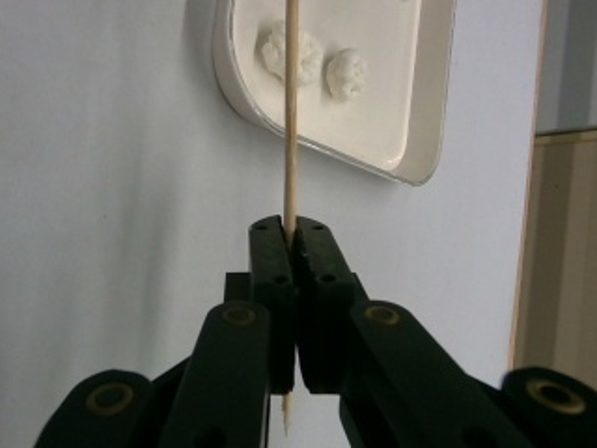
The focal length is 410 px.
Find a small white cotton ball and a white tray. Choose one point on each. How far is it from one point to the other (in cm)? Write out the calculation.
Small white cotton ball: at (346, 70), depth: about 17.1 cm
White tray: at (379, 129), depth: about 21.0 cm
Difference across the image: about 3.1 cm
Depth difference = 21.0 - 17.1 = 3.9 cm
Straight-line distance = sqrt(difference across the image^2 + depth difference^2) = sqrt(3.1^2 + 3.9^2) = 5.0 cm
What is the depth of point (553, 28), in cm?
132.2
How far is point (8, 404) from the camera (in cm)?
10.3
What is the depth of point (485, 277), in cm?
32.9
